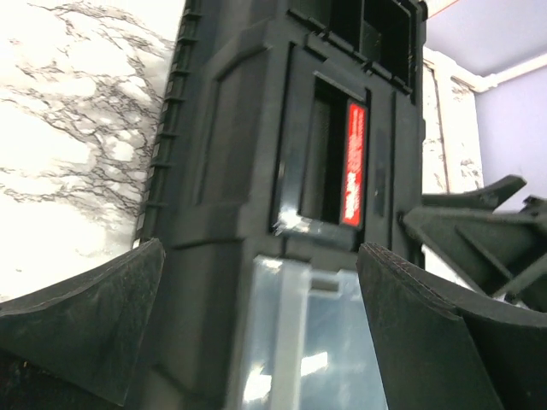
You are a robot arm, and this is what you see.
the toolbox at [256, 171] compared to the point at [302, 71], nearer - The toolbox at [256, 171].
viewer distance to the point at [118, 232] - 32.7 cm.
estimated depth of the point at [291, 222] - 18.5 cm.
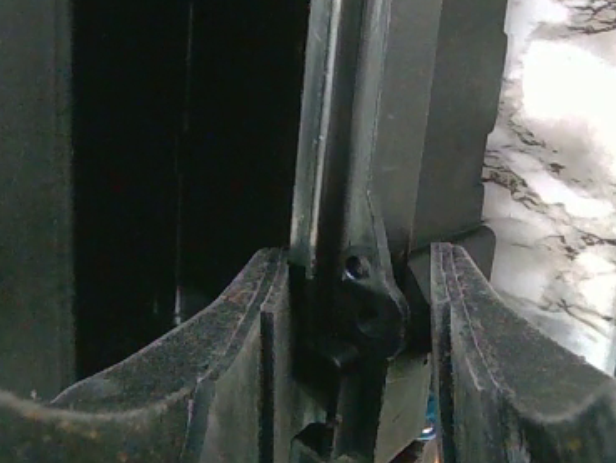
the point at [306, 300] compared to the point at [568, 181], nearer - The point at [306, 300].
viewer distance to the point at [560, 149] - 20.7 cm.
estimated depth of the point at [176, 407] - 6.7 cm.
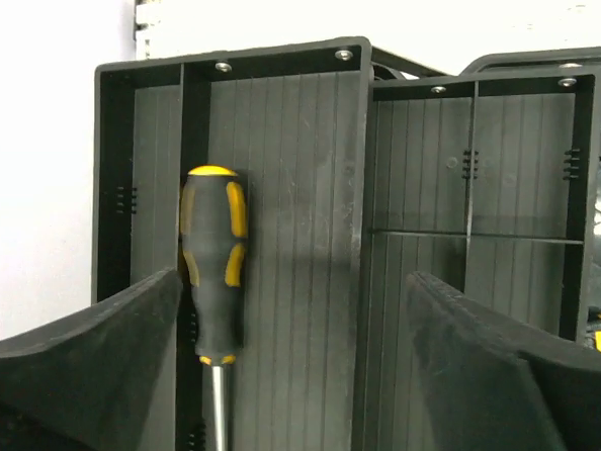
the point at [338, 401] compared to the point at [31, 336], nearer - The point at [31, 336].
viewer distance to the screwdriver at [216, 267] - 20.0 cm.
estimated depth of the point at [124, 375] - 10.6 cm.
